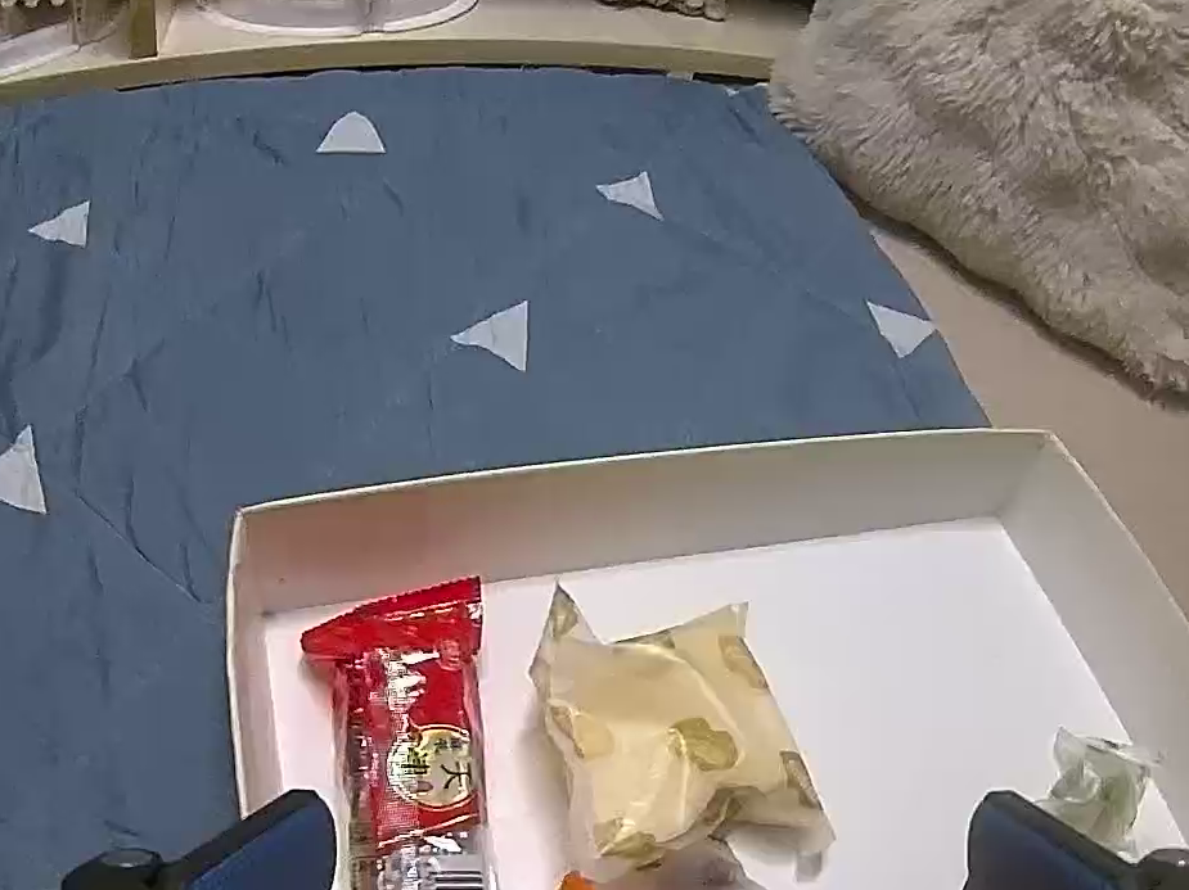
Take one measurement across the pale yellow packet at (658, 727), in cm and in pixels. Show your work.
Real span ≈ 6.7 cm
Opposite edges: (560, 754), (772, 697)
Apparent span = sqrt((772 - 560)^2 + (754 - 697)^2) = 220 px
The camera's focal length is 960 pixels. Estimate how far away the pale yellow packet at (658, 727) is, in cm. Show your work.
Depth = focal length * real span / apparent span = 960 * 6.7 / 220 = 29.2 cm
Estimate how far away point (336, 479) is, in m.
0.34
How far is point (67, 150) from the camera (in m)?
0.41
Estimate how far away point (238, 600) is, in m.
0.26
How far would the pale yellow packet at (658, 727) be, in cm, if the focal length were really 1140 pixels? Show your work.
Depth = focal length * real span / apparent span = 1140 * 6.7 / 220 = 34.7 cm
